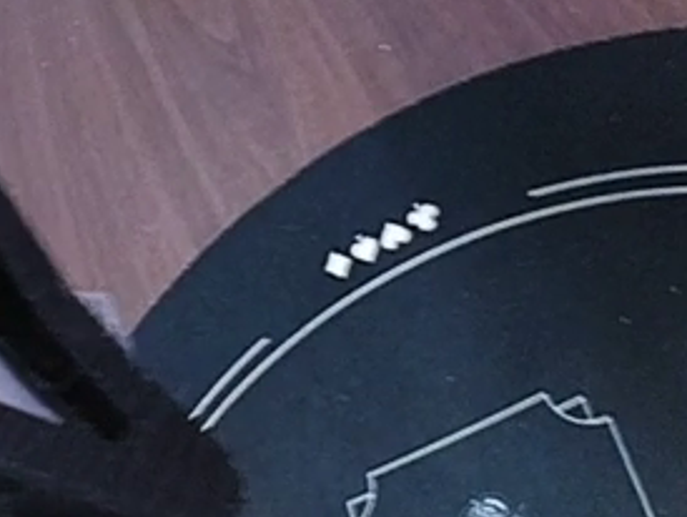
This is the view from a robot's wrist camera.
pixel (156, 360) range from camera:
30.5 cm
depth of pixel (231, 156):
31.7 cm
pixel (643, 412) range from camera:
21.7 cm
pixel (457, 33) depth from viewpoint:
28.2 cm
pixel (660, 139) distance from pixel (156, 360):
18.9 cm
